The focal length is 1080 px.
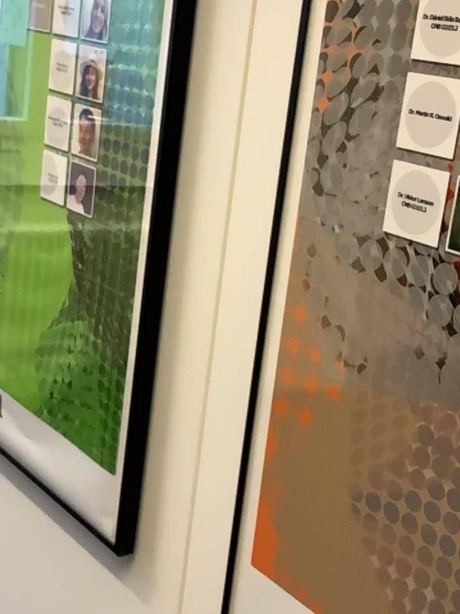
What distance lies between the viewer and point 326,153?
1185mm

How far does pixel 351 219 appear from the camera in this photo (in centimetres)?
116

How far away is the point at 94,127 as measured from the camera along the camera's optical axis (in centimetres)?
155

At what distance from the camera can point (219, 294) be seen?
1.37 meters

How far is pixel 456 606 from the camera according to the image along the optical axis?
108 centimetres

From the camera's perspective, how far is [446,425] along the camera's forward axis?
107 centimetres

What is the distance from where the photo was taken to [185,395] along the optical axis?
1454 mm

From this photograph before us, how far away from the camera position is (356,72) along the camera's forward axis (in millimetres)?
1132

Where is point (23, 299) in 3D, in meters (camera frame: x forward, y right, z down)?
(1.76, -0.34, -0.01)

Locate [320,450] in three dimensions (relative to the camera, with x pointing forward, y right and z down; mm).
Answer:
(1224, 102, 162)

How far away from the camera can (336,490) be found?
47.6 inches

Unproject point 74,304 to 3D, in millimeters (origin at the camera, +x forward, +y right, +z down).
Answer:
(1632, -237, -4)
